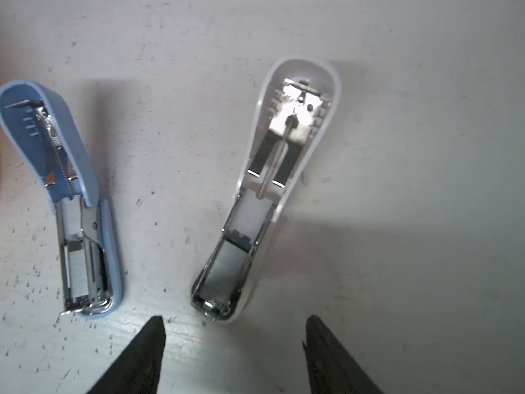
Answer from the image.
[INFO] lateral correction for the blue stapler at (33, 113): left
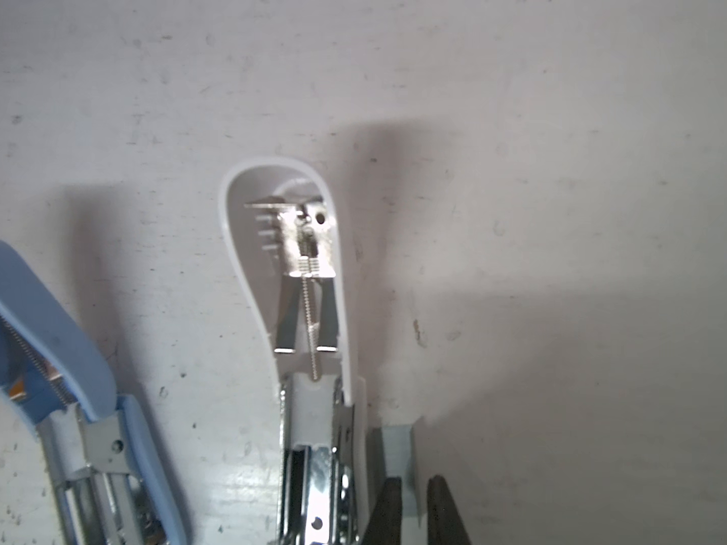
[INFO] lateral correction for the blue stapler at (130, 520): left
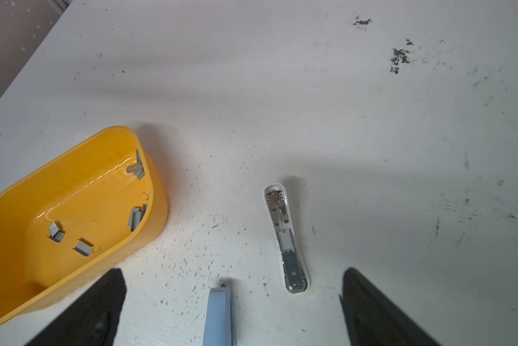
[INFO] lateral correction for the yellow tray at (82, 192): left
